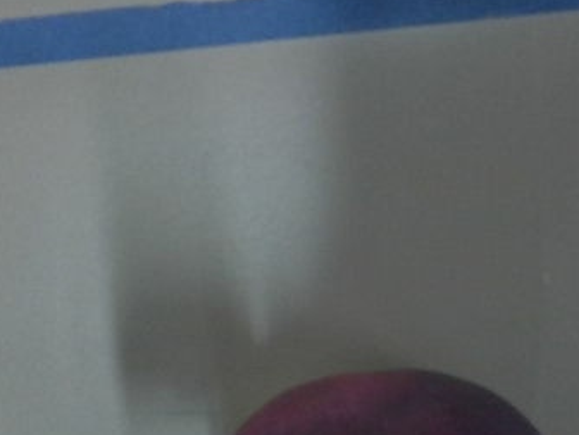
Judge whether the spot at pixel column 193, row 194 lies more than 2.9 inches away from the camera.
yes

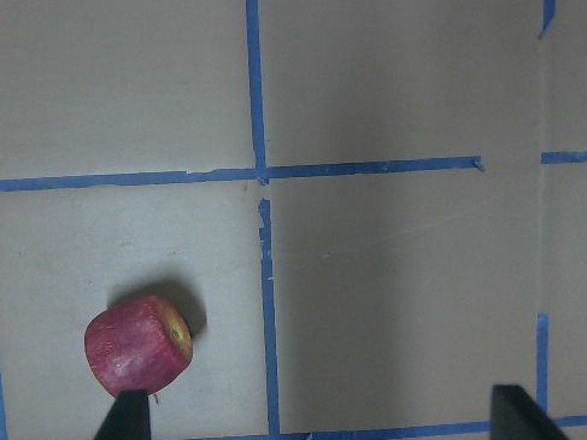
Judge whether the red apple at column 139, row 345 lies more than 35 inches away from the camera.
no

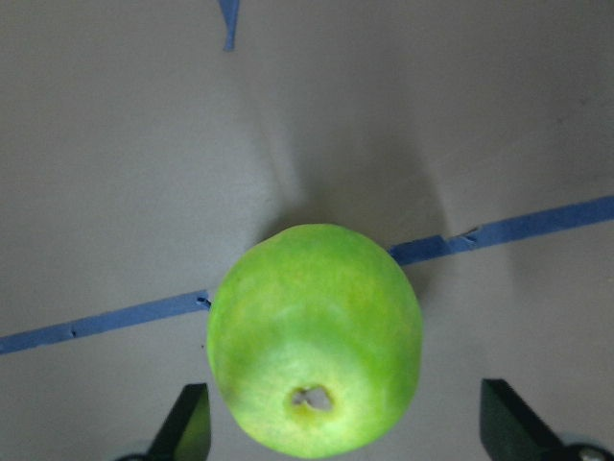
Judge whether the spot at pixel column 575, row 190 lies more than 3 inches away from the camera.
yes

